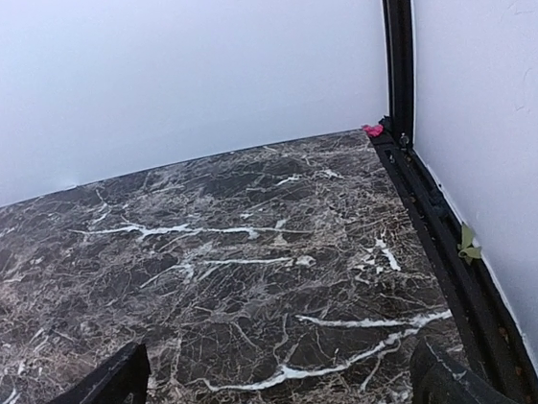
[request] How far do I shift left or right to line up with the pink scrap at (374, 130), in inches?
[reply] right 5.3 inches
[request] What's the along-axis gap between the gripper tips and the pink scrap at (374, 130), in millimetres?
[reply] roughly 384 millimetres
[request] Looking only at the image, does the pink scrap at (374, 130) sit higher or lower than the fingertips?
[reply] higher
